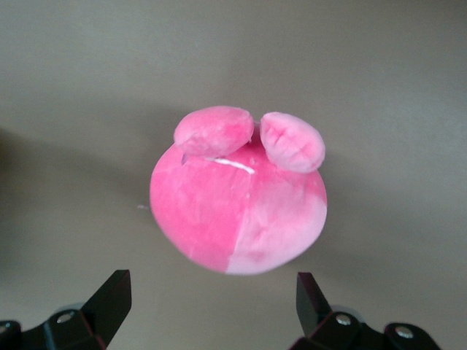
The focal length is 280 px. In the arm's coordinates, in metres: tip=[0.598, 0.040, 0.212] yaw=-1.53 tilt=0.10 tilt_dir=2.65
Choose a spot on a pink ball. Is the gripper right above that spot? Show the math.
Pink ball: pixel (237, 200)
Going straight down, the gripper lands at: (226, 227)
Gap right in the image ~ 0.010 m
Gap up in the image ~ 0.025 m
Image right, in the arm's axes = (cos(yaw), sin(yaw)) = (cos(-1.53), sin(-1.53)) = (0.041, -0.999)
Image up, in the arm's axes = (-sin(yaw), cos(yaw)) = (0.999, 0.041)
Move = gap right * image right + gap up * image up = 0.010 * (0.041, -0.999) + 0.025 * (0.999, 0.041) = (0.025, -0.009) m
Target = tip + move = (0.598, 0.040) + (0.025, -0.009) = (0.623, 0.031) m
Distance to move = sqrt(0.025**2 + (-0.009)**2) = 0.027 m
Lined up (within 0.02 m)? 0.027 >= 0.02, so no
